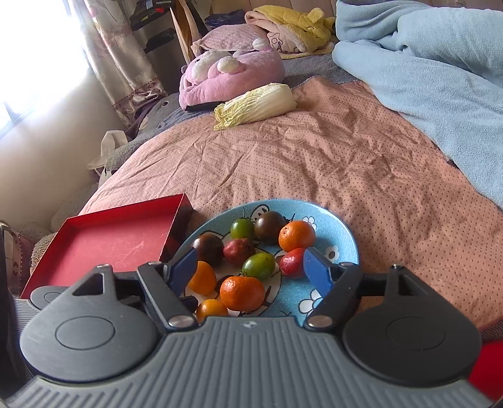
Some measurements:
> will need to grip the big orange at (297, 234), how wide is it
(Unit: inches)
1.5 in
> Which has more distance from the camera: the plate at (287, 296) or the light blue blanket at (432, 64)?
The light blue blanket
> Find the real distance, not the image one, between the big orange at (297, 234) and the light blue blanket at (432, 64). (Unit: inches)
15.4 in
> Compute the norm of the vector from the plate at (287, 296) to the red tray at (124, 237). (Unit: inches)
11.4 in
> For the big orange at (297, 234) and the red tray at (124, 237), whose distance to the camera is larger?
The red tray
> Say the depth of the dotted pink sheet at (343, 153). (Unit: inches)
13.5 in
